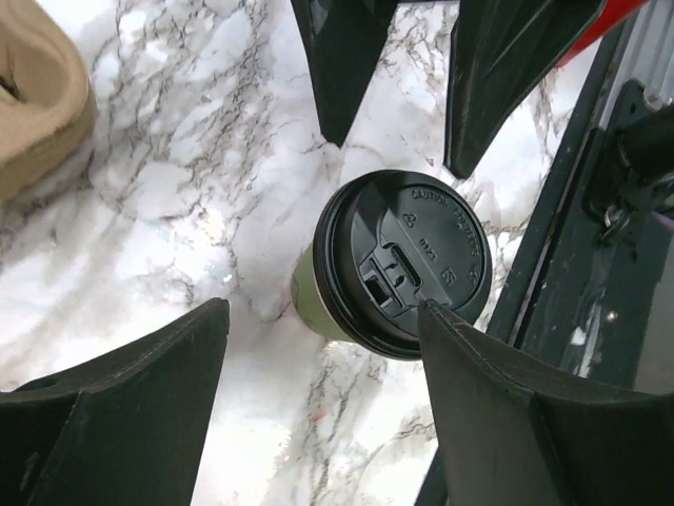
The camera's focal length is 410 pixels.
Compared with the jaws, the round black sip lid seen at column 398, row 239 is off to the right.
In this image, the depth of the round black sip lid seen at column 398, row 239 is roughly 0.179 m.
